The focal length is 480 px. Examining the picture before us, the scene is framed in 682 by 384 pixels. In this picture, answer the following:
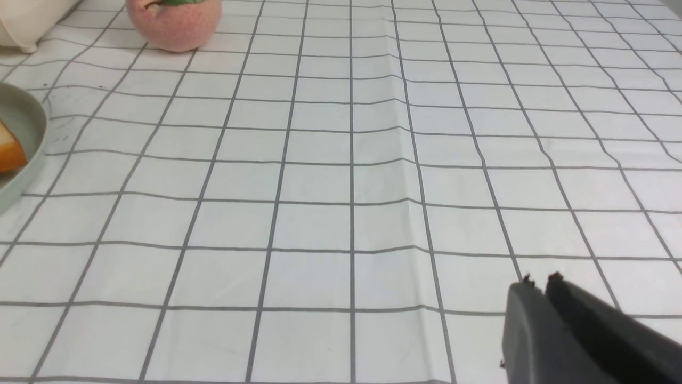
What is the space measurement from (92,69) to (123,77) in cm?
3.2

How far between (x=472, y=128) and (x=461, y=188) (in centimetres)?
7.3

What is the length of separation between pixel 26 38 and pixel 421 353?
41.8 centimetres

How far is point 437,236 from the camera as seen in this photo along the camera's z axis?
0.284 metres

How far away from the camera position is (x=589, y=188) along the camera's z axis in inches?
12.62

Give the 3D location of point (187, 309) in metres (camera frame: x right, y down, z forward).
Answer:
(-0.081, 0.054, 0.242)

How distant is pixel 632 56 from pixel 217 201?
16.24 inches

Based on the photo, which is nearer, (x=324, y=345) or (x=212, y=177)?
(x=324, y=345)

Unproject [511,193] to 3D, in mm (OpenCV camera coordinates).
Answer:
(104, -5, 314)

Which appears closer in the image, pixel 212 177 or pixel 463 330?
pixel 463 330

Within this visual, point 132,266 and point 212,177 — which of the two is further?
point 212,177

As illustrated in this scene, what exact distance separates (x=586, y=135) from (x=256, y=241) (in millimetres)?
259

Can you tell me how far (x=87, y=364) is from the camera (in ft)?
0.719

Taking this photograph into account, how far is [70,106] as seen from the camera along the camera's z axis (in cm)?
36.8

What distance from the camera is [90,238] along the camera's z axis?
0.899 ft

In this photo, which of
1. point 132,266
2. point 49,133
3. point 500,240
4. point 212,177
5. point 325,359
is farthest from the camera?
point 49,133

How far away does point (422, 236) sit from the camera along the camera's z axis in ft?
0.929

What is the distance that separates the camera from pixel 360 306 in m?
0.246

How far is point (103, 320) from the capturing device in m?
0.236

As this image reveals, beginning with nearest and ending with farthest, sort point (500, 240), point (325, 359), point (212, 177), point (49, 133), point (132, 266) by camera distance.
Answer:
point (325, 359) < point (132, 266) < point (500, 240) < point (212, 177) < point (49, 133)

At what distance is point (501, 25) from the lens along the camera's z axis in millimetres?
507

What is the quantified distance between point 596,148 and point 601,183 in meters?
0.041

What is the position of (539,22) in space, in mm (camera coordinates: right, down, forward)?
(199, -189, 514)
